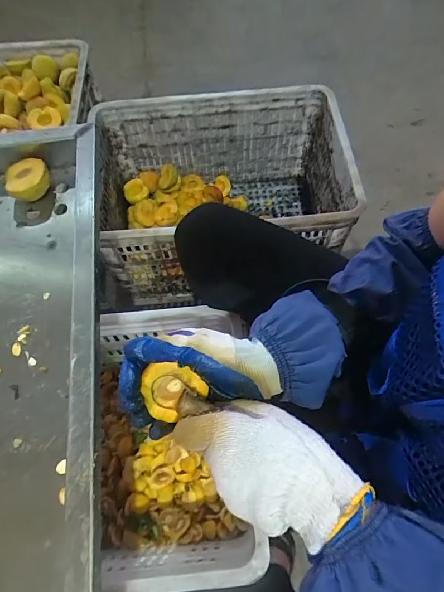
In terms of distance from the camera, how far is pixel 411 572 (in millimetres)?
226

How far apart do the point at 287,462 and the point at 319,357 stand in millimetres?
92

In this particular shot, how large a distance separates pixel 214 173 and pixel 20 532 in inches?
34.12

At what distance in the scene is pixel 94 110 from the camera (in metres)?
0.777

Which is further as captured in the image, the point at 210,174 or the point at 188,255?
the point at 210,174

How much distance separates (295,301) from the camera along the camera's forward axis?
35.6 cm

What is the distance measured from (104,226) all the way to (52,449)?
51.0 cm

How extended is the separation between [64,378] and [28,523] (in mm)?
144

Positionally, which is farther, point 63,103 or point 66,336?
point 63,103

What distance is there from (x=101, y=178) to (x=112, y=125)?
12.4 centimetres

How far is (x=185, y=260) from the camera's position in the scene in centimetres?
56.1

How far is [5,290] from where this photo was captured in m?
0.480

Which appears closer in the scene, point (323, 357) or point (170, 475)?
point (323, 357)

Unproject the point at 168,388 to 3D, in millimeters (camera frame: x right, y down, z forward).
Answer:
(-47, 82, 332)

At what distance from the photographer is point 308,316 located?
1.101 feet

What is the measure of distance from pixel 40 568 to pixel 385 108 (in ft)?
4.082

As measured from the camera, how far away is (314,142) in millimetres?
923

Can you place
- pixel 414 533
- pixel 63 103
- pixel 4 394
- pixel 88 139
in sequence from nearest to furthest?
pixel 414 533
pixel 4 394
pixel 88 139
pixel 63 103

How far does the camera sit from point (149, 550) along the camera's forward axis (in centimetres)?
60.0

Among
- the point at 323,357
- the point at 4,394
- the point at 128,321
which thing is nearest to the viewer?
the point at 323,357

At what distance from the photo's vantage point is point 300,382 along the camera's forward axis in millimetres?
323

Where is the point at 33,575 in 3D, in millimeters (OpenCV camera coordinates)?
(-175, 260, 346)

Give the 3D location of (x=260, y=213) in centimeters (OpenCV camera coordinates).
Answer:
(10.3, -22.1, 99.3)
